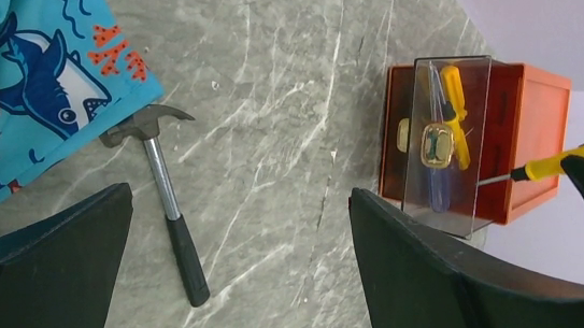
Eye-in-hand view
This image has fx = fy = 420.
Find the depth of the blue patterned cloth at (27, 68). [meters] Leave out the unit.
0.222
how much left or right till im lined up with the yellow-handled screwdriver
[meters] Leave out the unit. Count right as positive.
+0.241
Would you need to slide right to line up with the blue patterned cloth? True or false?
false
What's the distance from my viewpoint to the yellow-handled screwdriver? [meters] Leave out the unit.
0.337
